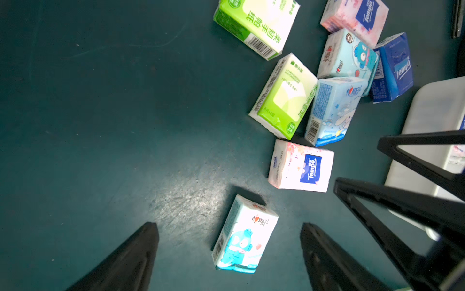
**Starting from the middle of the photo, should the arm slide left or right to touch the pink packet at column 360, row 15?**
right

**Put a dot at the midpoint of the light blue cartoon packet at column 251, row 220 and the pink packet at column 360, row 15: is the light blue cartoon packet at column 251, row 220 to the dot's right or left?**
left

